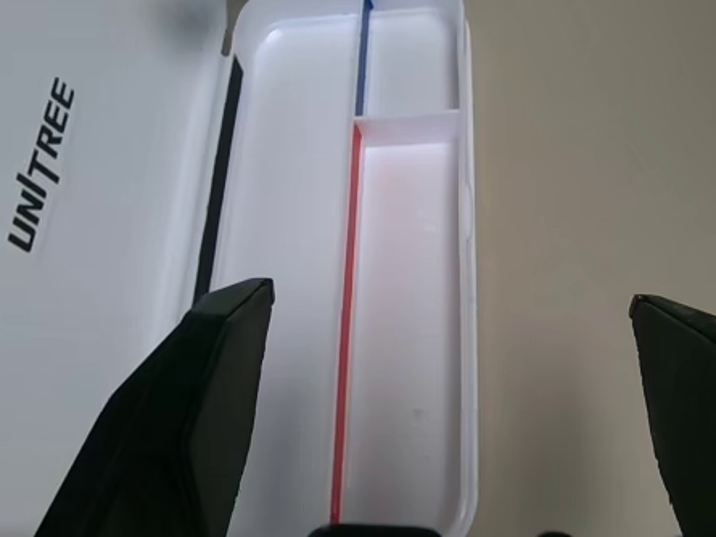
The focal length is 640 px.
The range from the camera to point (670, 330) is 10 cm.
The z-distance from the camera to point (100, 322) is 18 cm.
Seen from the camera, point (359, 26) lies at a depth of 24 cm.
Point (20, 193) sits 17 cm from the camera.
